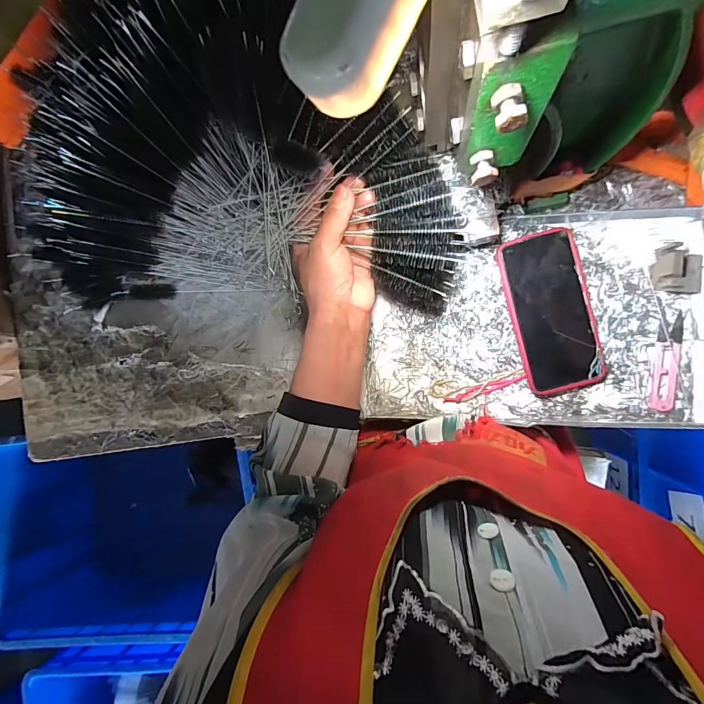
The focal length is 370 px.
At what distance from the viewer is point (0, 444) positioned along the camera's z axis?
30.31 inches

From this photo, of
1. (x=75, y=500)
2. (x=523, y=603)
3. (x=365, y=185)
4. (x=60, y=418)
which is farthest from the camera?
(x=75, y=500)

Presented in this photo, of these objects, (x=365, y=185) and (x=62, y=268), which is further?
(x=62, y=268)

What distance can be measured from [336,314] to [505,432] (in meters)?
0.204

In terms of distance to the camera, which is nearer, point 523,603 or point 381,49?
point 381,49

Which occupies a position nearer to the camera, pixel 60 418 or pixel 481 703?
pixel 481 703

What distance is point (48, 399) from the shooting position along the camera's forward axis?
49.6cm

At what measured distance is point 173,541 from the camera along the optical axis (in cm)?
95.9

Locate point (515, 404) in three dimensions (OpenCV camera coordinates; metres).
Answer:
(0.178, 0.057, 0.404)

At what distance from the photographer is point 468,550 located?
0.223 metres

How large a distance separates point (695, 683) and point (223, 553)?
30.4cm

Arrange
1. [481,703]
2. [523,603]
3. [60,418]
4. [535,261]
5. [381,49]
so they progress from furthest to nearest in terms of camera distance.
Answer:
1. [60,418]
2. [535,261]
3. [523,603]
4. [481,703]
5. [381,49]

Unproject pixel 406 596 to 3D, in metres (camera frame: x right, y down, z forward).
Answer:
(0.027, 0.120, 0.182)

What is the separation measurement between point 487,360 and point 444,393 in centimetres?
5.9

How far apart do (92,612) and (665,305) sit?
4.160 feet

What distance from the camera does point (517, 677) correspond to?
0.152m

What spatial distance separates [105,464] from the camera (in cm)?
90.9

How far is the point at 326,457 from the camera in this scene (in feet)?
1.074

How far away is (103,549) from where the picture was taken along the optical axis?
939mm

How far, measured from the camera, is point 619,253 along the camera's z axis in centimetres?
38.8

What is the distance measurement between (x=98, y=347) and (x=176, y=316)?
0.117 meters

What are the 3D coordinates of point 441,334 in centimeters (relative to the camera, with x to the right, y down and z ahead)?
(10.0, -2.0, 41.3)

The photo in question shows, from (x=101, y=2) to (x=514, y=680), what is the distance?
21.04 inches
